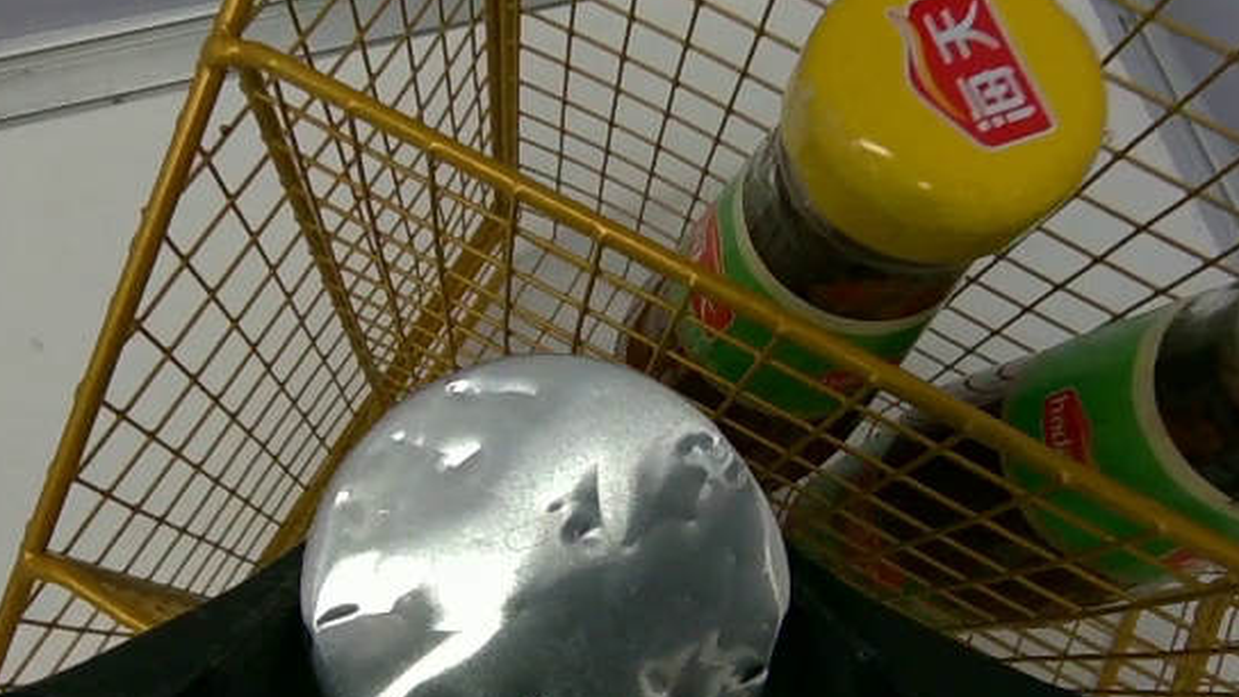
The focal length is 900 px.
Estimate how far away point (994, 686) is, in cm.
7.8
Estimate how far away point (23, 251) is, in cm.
32.7
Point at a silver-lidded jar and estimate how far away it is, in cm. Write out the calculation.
Pixel: (545, 584)
Edge pixels: (311, 535), (767, 663)
Size in pixels = sqrt((767 - 311)^2 + (663 - 535)^2) = 474 px
True size: about 5.3 cm
Depth = focal length * true size / size in pixels = 900 * 5.3 / 474 = 10.1 cm
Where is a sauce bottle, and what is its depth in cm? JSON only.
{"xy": [946, 89], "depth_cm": 9.2}
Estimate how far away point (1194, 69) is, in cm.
38.8
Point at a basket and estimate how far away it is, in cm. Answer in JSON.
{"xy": [458, 151], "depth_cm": 11.7}
